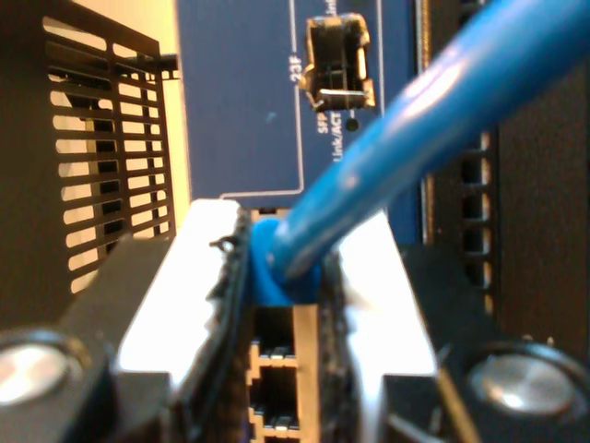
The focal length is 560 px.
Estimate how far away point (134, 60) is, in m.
0.47
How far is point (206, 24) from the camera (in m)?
0.10
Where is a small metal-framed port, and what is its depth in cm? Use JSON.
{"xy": [335, 82], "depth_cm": 10.3}
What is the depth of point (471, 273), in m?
0.09
